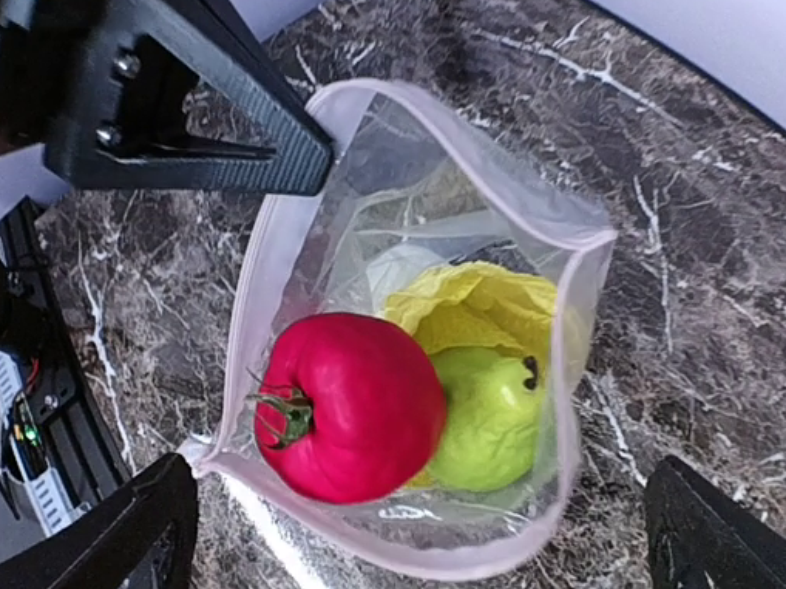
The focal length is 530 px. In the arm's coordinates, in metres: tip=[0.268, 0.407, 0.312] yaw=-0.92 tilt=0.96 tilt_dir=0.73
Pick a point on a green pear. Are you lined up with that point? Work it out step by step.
Green pear: pixel (488, 418)
Going straight down, the gripper lands at: (458, 494)
Gap right in the image ≈ 0.014 m
Gap up in the image ≈ 0.030 m
Image right, in the arm's axes = (cos(yaw), sin(yaw)) = (cos(-0.92), sin(-0.92)) = (0.606, -0.796)
Image up, in the arm's axes = (-sin(yaw), cos(yaw)) = (0.796, 0.606)
Move = gap right × image right + gap up × image up = 0.014 × (0.606, -0.796) + 0.030 × (0.796, 0.606) = (0.032, 0.007) m
Goal = tip + move = (0.268, 0.407) + (0.032, 0.007) = (0.300, 0.414) m
Distance to move = √(0.032² + 0.007²) = 0.033 m
Lined up (within 0.02 m)? 0.033 ≥ 0.02, so no
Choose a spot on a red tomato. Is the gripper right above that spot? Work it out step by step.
Red tomato: pixel (345, 404)
Going straight down, the gripper lands at: (458, 494)
Gap right in the image ≈ -0.034 m
Gap up in the image ≈ 0.030 m
Image right, in the arm's axes = (cos(yaw), sin(yaw)) = (cos(-0.92), sin(-0.92)) = (0.606, -0.796)
Image up, in the arm's axes = (-sin(yaw), cos(yaw)) = (0.796, 0.606)
Move = gap right × image right + gap up × image up = -0.034 × (0.606, -0.796) + 0.030 × (0.796, 0.606) = (0.003, 0.045) m
Goal = tip + move = (0.268, 0.407) + (0.003, 0.045) = (0.271, 0.452) m
Distance to move = √(0.003² + 0.045²) = 0.045 m
Lined up (within 0.02 m)? 0.045 ≥ 0.02, so no
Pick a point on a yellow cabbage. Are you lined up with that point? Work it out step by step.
Yellow cabbage: pixel (473, 302)
Going straight down, the gripper lands at: (458, 494)
Gap right in the image ≈ 0.009 m
Gap up in the image ≈ 0.093 m
Image right, in the arm's axes = (cos(yaw), sin(yaw)) = (cos(-0.92), sin(-0.92)) = (0.606, -0.796)
Image up, in the arm's axes = (-sin(yaw), cos(yaw)) = (0.796, 0.606)
Move = gap right × image right + gap up × image up = 0.009 × (0.606, -0.796) + 0.093 × (0.796, 0.606) = (0.079, 0.049) m
Goal = tip + move = (0.268, 0.407) + (0.079, 0.049) = (0.347, 0.456) m
Distance to move = √(0.079² + 0.049²) = 0.093 m
Lined up (within 0.02 m)? 0.093 ≥ 0.02, so no
